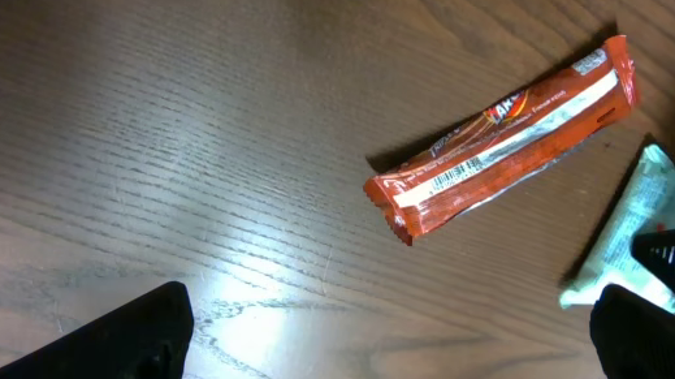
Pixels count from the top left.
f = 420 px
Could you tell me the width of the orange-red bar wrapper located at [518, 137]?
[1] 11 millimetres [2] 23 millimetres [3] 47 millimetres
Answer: [3]
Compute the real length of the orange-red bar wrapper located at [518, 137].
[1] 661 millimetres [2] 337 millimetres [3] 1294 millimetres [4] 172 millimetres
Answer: [4]
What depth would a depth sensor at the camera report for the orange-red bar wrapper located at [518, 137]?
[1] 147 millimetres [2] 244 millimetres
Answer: [2]
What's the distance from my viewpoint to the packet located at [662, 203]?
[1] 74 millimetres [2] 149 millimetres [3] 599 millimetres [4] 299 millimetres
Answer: [4]
